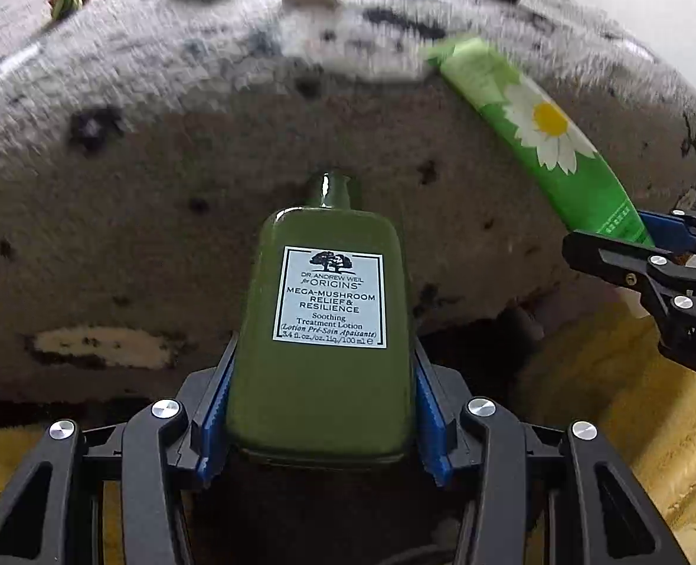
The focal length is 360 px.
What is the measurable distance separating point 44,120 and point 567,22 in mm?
427

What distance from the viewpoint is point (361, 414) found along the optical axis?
8.3cm

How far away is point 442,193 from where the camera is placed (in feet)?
0.549

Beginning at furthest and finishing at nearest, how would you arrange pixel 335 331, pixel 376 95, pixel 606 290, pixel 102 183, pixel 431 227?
pixel 606 290 > pixel 431 227 > pixel 376 95 > pixel 102 183 > pixel 335 331

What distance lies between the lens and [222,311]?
0.177 meters

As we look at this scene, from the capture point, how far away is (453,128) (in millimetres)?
154

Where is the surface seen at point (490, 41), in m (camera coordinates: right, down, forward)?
(0.087, -0.138, 0.167)

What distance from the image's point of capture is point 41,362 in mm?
165

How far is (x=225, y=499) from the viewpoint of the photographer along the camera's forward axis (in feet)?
1.380

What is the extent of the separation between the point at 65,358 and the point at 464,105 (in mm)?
265

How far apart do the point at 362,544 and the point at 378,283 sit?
0.473 metres

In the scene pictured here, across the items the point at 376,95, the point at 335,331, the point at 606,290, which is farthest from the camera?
the point at 606,290

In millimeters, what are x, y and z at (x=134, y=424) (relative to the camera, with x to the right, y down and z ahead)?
(-47, 33, 67)

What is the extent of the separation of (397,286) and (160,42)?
163mm

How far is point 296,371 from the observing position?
0.285 feet

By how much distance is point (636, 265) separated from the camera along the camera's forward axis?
11.0 cm

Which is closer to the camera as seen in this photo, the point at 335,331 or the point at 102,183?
the point at 335,331

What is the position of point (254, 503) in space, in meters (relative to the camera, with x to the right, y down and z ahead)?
(-0.122, 0.312, 0.427)

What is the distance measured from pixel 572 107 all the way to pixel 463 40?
0.081 meters

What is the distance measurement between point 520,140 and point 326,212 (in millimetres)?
97

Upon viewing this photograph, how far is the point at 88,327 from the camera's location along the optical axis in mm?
154

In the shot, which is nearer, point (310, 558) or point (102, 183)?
point (102, 183)

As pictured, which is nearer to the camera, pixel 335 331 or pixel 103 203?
pixel 335 331
